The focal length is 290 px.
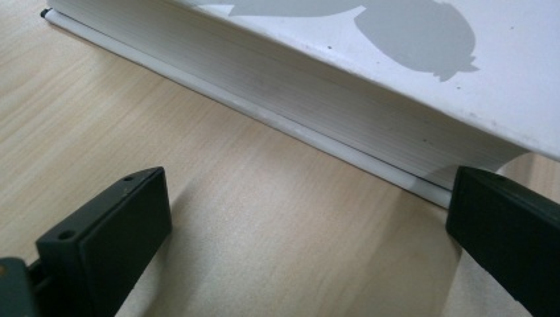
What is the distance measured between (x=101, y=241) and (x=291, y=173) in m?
0.064

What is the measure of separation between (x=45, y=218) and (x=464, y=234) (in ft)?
0.438

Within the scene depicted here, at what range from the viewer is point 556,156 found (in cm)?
6.5

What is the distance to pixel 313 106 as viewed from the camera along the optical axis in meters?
0.102

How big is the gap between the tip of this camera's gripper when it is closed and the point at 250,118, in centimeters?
3.3

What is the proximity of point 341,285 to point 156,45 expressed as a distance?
0.118 metres

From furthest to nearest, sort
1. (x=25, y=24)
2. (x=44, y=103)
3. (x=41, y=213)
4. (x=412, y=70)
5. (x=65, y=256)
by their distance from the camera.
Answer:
(x=25, y=24)
(x=44, y=103)
(x=41, y=213)
(x=412, y=70)
(x=65, y=256)

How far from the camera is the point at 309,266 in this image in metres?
0.092

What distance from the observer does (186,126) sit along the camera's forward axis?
0.380ft

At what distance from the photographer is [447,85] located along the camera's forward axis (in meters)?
0.072

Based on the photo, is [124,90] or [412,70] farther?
[124,90]

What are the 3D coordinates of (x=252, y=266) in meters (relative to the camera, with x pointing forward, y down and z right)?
(0.092, 0.034, -0.009)

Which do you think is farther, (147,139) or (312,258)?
(147,139)

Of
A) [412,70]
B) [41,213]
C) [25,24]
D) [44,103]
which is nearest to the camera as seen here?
[412,70]

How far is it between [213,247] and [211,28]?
73mm

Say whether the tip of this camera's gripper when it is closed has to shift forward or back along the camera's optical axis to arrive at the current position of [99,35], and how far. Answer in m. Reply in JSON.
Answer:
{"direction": "forward", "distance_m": 0.023}

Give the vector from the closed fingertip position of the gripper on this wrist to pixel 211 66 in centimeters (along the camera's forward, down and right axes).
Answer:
(0.0, -4.4, -3.7)

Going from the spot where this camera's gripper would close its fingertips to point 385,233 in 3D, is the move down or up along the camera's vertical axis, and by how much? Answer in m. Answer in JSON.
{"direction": "down", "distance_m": 0.018}

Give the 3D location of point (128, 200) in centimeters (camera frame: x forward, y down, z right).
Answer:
(6.7, 1.0, -3.6)

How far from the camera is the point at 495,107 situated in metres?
0.071

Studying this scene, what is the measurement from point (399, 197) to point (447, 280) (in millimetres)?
29

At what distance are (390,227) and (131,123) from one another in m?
0.107

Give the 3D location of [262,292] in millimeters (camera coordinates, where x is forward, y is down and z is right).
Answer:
(88, 41, -6)

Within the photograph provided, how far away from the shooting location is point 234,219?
9.9cm

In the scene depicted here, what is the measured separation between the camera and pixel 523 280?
2.48 inches

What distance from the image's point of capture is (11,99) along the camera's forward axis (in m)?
0.121

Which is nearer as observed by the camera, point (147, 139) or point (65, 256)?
point (65, 256)
